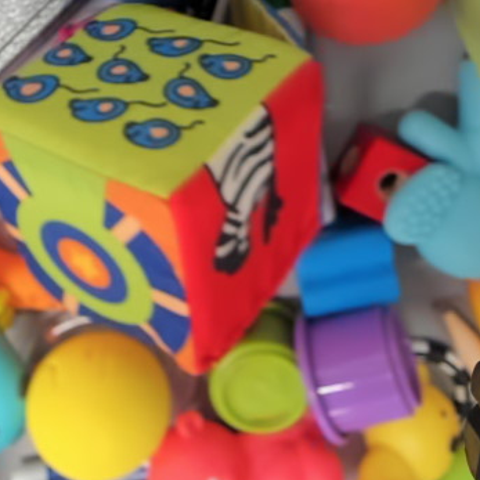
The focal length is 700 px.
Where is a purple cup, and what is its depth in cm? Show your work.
Pixel: (354, 354)
Edge pixels: (344, 313), (374, 424)
Apparent span = √((374 − 344)² + (424 − 313)²) = 115 px
Real span ≈ 4.7 cm
Distance = focal length × real span ÷ apparent span = 700 × 4.7 ÷ 115 = 28.6 cm
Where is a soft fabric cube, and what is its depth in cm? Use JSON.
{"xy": [150, 154], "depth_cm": 17.9}
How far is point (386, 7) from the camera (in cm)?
24.3
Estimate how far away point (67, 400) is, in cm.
28.7
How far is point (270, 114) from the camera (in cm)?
19.5
